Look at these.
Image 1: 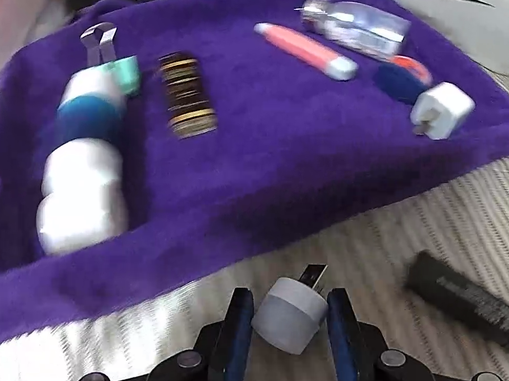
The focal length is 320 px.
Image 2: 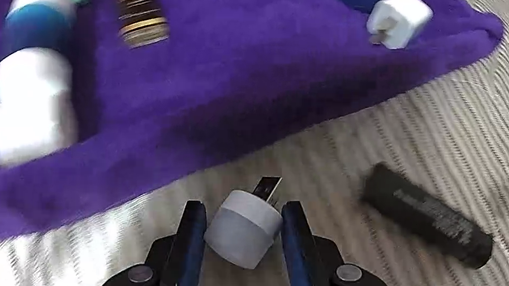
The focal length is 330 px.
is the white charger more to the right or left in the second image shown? Right
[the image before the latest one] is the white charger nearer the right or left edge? Right
